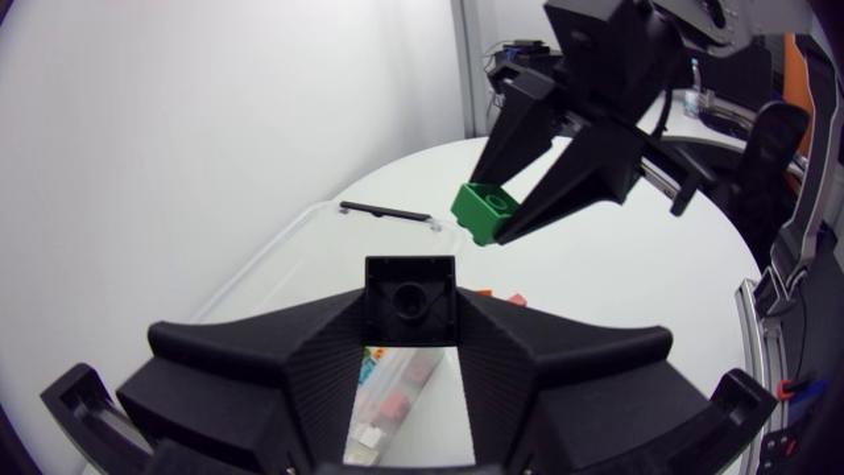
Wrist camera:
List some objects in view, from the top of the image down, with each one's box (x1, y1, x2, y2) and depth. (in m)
1. clear plastic box: [191, 202, 464, 464]; 0.346 m
2. red toy block: [380, 391, 410, 421]; 0.236 m

